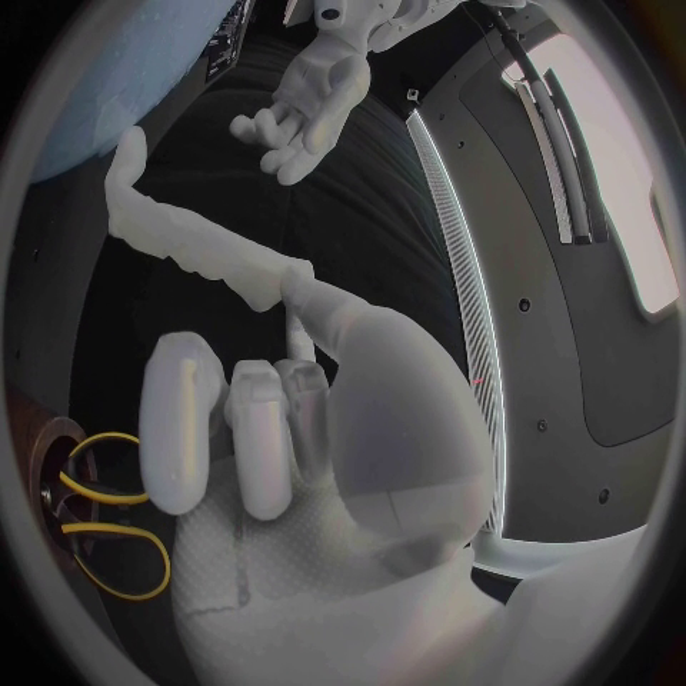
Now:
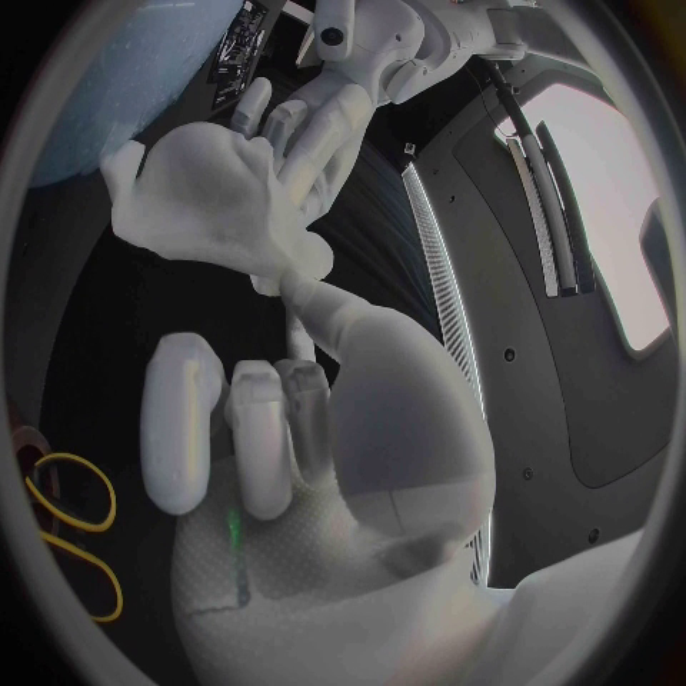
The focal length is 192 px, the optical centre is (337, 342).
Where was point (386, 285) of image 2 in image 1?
[397, 235]
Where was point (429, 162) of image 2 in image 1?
[434, 107]
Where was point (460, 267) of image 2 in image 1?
[472, 215]
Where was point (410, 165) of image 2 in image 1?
[415, 111]
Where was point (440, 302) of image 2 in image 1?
[453, 250]
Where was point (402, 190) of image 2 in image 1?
[407, 138]
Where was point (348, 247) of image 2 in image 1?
[355, 201]
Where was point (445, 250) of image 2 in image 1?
[455, 198]
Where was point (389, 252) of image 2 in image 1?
[398, 202]
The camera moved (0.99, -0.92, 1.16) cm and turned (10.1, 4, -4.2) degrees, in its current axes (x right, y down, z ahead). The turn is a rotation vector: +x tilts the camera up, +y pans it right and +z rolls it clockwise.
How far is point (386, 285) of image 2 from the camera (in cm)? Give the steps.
In image 1: (397, 235)
Lens distortion: too large to triangulate
Depth by eye: about 104.8 cm
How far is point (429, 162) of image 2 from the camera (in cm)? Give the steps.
In image 1: (434, 107)
Lens distortion: too large to triangulate
Depth by eye: about 184.6 cm
